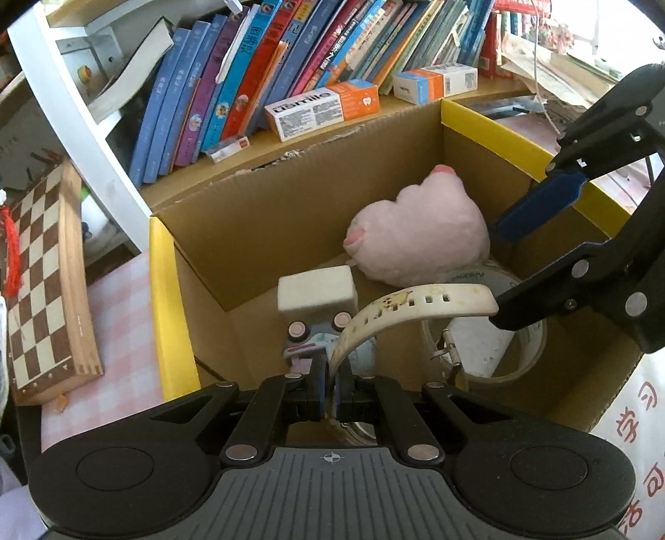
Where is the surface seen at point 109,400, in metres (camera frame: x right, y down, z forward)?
(-0.219, 0.111, 0.229)

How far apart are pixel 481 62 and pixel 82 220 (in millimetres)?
712

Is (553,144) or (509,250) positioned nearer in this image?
(509,250)

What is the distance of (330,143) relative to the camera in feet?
0.647

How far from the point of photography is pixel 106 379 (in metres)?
0.243

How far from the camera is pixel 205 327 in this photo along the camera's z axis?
0.179 meters

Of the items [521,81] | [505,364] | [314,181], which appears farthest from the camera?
[521,81]

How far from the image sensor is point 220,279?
0.234 m

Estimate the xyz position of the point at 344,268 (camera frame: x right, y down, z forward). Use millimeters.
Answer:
(8, -13, 219)

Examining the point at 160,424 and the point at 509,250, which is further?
the point at 509,250

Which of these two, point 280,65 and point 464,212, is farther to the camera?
point 280,65

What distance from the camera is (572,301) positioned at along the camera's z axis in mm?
82

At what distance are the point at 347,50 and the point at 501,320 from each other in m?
0.417

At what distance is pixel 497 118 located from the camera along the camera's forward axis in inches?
16.89

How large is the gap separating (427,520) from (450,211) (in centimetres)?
18.6

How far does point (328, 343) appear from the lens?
0.183 m

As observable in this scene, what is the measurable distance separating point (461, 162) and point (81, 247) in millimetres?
412

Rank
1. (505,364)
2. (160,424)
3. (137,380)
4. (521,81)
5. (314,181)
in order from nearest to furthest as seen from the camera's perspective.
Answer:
(160,424)
(505,364)
(314,181)
(137,380)
(521,81)

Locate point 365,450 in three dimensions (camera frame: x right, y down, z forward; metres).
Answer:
(0.007, 0.036, 0.061)

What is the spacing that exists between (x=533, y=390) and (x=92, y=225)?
1.777 ft

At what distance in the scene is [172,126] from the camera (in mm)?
334

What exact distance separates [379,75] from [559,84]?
0.288m

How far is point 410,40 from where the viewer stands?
1.165ft
